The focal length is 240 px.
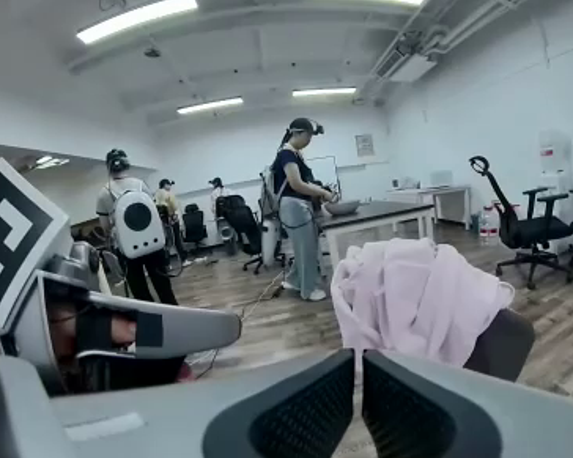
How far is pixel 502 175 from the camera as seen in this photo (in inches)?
82.87

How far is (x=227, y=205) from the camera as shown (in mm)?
3215

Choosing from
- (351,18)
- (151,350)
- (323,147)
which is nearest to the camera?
(151,350)

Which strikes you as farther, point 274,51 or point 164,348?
point 274,51

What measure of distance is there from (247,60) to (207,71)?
2.569 ft

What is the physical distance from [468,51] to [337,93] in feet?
9.98

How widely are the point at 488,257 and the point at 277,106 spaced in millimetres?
5087

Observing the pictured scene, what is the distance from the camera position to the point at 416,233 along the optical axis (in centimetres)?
335.0

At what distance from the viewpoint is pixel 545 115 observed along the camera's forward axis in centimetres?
134.8

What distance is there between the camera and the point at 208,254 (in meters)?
5.23

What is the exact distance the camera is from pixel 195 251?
18.378 ft

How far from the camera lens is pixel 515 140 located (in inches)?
71.43

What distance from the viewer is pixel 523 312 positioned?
0.94 m

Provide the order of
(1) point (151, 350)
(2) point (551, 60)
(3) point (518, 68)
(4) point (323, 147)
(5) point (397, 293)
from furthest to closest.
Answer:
(4) point (323, 147) → (3) point (518, 68) → (2) point (551, 60) → (5) point (397, 293) → (1) point (151, 350)

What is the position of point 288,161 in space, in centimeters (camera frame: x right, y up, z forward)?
(0.6, 53.4, 188.6)

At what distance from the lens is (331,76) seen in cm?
422.2

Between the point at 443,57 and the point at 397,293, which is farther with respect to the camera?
the point at 443,57

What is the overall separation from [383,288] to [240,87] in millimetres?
5150

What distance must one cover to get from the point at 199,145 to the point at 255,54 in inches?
94.78

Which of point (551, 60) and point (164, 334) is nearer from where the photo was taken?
point (164, 334)

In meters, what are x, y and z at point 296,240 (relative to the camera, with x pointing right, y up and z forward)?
(0.082, -0.092, 2.030)

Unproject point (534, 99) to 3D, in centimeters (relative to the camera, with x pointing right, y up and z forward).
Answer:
(247.1, 145.6, 143.7)

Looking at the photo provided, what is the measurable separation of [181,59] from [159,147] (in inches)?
93.49
